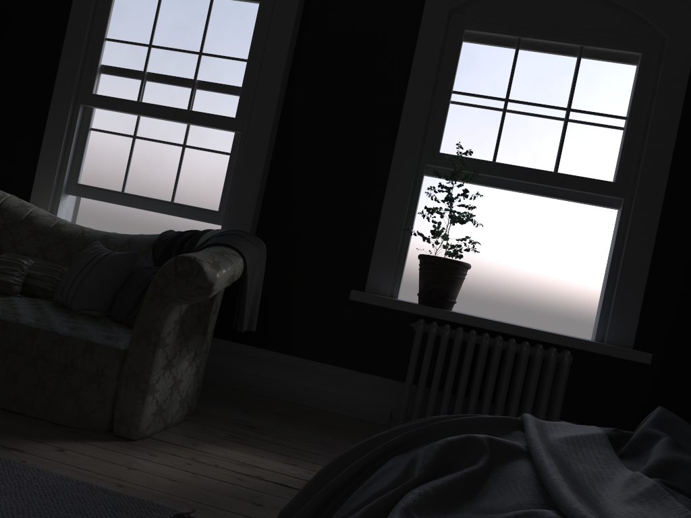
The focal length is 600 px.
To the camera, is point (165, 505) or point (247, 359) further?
point (247, 359)

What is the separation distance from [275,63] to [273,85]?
17 centimetres

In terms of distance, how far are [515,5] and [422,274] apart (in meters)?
2.03

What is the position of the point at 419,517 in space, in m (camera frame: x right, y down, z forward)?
(0.13, 0.42, 1.02)

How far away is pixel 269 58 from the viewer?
14.7 feet

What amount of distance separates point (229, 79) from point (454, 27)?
5.65 feet

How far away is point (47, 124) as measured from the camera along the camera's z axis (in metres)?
4.76

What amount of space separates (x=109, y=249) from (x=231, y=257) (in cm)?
138

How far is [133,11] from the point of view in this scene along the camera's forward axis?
4739mm

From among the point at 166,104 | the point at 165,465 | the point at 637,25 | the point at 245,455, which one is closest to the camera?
the point at 165,465

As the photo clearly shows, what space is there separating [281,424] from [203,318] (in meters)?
0.91

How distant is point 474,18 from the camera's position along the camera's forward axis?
14.0 ft

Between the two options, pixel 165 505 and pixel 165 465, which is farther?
pixel 165 465

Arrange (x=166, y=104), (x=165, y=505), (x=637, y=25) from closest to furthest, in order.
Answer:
(x=165, y=505) < (x=637, y=25) < (x=166, y=104)

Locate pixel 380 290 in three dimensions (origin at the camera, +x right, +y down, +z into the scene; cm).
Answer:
(25, 14, 427)

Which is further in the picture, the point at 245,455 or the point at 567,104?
the point at 567,104

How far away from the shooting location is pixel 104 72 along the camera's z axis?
15.6 feet

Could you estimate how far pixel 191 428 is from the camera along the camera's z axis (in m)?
3.30

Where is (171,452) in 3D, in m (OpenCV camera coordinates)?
(-0.83, 0.87, 2.86)

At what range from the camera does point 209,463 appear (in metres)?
2.82

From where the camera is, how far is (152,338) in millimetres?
2897

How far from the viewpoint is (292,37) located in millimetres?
4489

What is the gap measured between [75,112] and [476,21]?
3166mm
